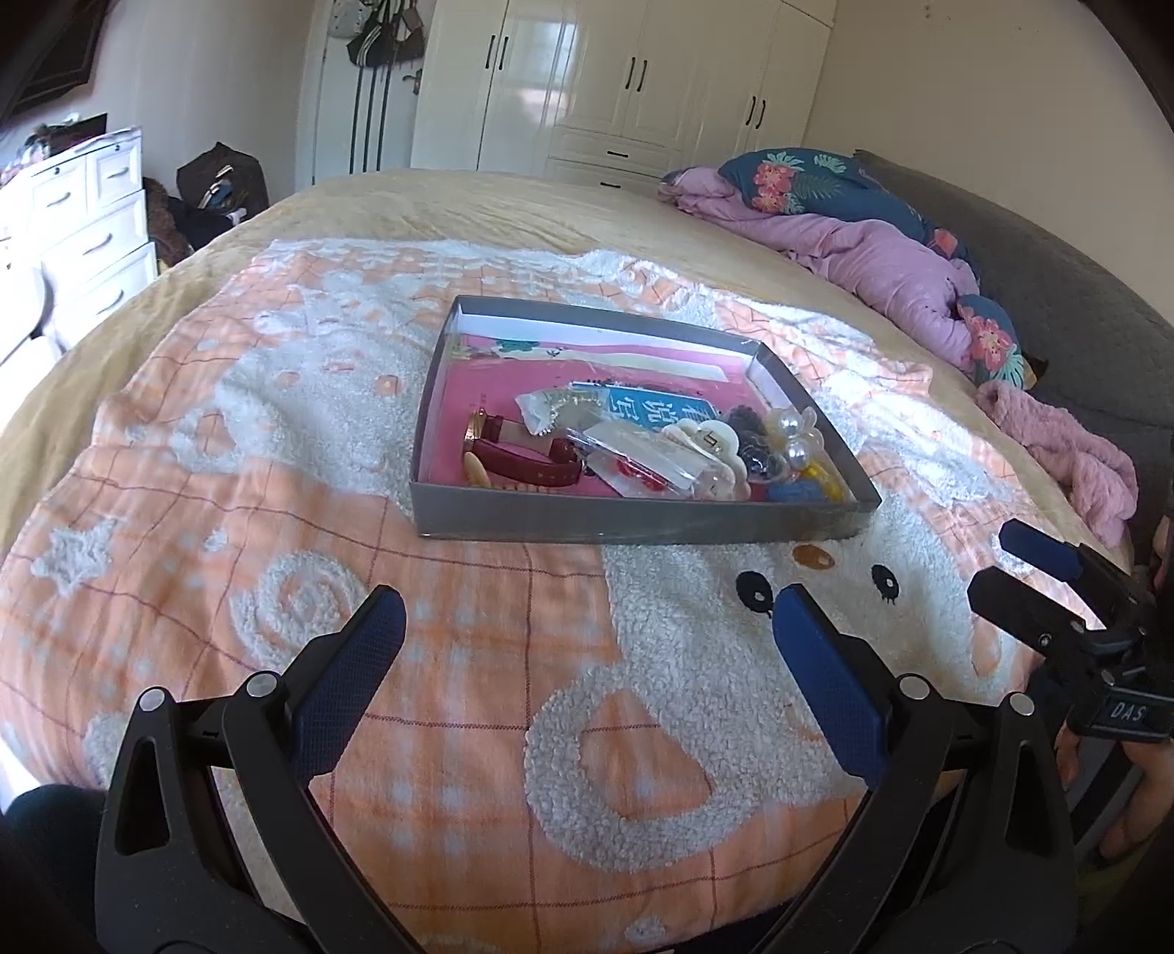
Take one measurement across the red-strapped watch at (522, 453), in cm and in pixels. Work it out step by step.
Real size ≈ 7.0 cm
Opposite edges: (465, 433), (581, 474)
Size in the image = sqrt((581 - 465)^2 + (474 - 433)^2) = 123 px
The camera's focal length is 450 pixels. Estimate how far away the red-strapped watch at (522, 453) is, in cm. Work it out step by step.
Distance from the camera = focal length * real size / size in the image = 450 * 7.0 / 123 = 25.6 cm
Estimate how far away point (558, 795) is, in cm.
13.9
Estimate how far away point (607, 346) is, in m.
0.41
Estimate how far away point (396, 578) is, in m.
0.20
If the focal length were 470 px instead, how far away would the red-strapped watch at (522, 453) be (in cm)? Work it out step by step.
Distance from the camera = focal length * real size / size in the image = 470 * 7.0 / 123 = 26.7 cm
